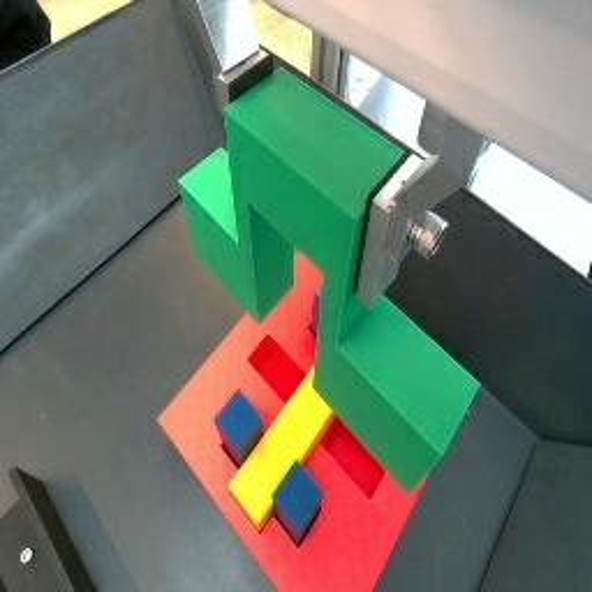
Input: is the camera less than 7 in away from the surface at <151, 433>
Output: No
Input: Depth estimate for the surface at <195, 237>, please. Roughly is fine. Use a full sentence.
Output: From where the picture was taken, the surface at <195, 237> is about 9 in away.
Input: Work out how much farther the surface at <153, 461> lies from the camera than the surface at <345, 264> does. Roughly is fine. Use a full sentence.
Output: Behind the surface at <345, 264>, at a greater camera distance, sits the surface at <153, 461>, by 11 in.
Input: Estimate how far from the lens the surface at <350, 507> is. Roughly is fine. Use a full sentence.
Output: The depth at the surface at <350, 507> is 13 in.
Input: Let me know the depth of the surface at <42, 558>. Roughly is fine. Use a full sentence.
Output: The depth at the surface at <42, 558> is 14 in.
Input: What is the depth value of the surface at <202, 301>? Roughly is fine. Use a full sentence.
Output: From the lens, the surface at <202, 301> is about 19 in away.
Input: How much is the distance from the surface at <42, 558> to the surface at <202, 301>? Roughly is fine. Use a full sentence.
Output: The distance from the surface at <42, 558> to the surface at <202, 301> is 10 in.
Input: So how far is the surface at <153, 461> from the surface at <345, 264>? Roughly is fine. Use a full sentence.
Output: The segment joining the surface at <153, 461> and the surface at <345, 264> has a length of 14 in.
